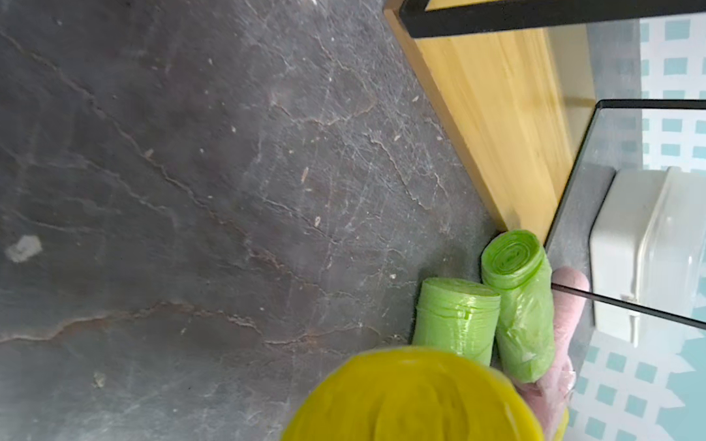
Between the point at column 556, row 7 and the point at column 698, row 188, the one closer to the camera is the point at column 556, row 7.
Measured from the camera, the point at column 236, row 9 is seventeen centimetres away.
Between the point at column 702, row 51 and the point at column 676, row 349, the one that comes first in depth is the point at column 702, row 51.
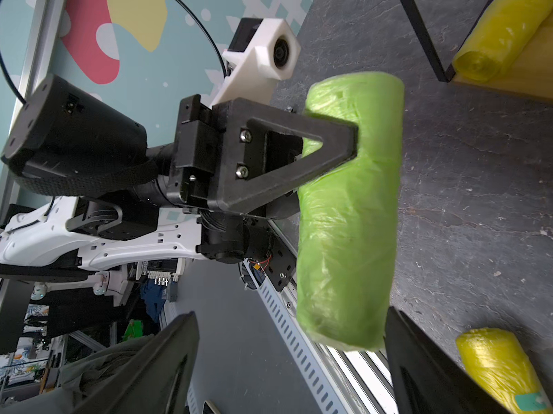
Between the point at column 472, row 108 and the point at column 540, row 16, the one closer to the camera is the point at column 540, row 16.
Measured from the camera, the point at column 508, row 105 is twenty-five centimetres away.
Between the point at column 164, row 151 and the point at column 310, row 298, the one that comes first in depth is the point at column 310, row 298.
